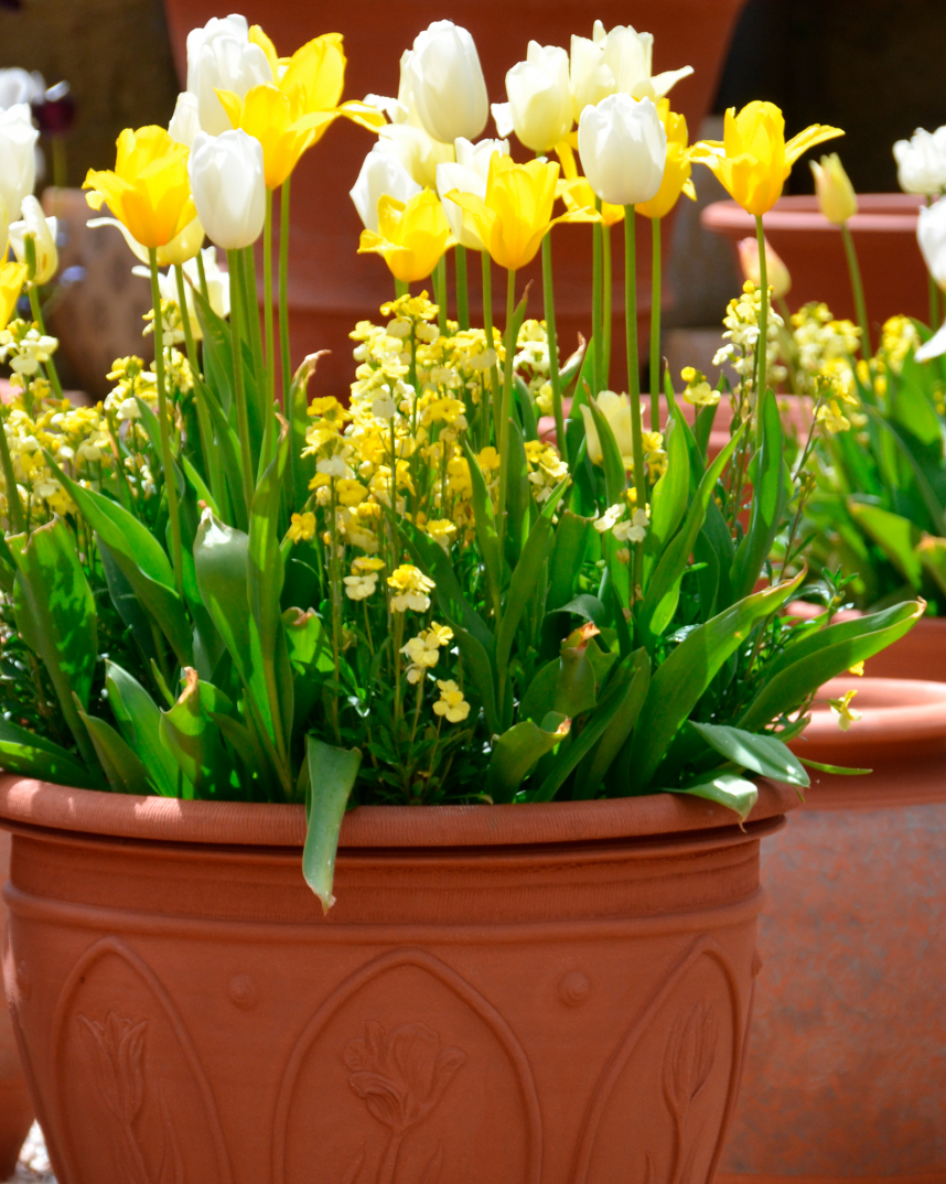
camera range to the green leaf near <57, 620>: 1.67 metres.
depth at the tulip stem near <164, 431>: 1.60 metres.
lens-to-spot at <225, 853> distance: 1.57 metres.
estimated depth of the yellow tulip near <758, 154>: 1.63 metres.
